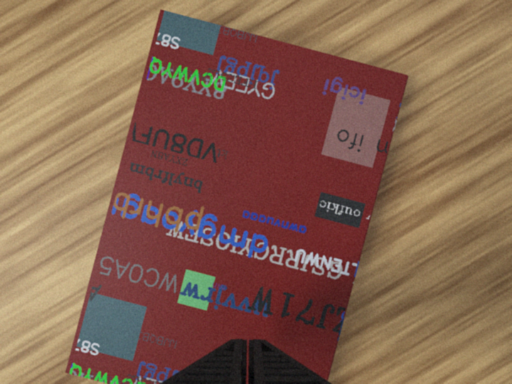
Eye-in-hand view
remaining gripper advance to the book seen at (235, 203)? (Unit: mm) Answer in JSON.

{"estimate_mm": 35}

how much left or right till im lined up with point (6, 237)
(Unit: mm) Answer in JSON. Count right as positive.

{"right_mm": -133}

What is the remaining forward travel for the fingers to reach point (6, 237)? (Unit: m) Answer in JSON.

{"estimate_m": 0.055}

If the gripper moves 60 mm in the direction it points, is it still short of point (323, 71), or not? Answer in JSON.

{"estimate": false}

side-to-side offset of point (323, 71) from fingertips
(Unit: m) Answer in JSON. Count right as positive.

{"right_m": 0.038}

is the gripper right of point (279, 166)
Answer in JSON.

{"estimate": false}

